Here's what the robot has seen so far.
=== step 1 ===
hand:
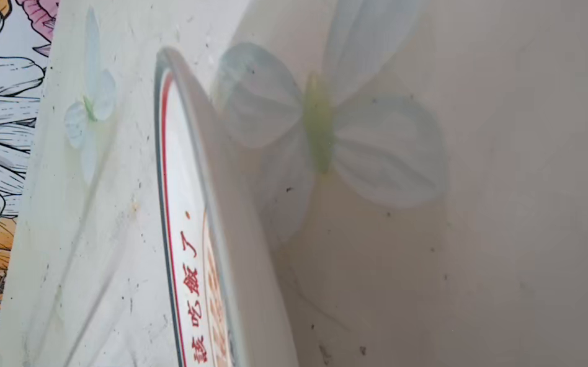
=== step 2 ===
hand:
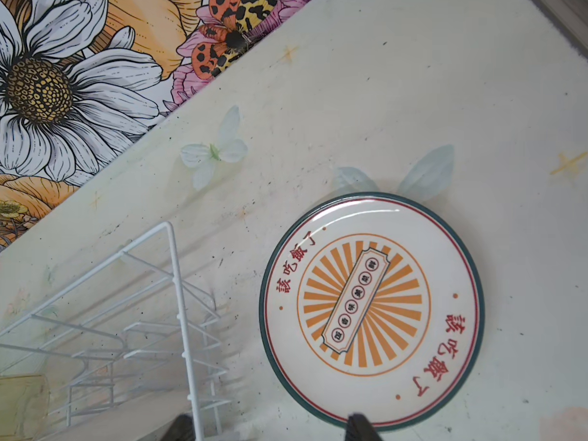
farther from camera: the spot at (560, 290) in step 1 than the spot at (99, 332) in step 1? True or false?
false

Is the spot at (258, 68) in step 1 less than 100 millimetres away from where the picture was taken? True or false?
false

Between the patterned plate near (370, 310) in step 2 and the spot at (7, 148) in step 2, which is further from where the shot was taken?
The spot at (7, 148) in step 2 is further.

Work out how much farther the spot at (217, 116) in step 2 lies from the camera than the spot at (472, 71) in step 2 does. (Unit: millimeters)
I'd say 139 millimetres.

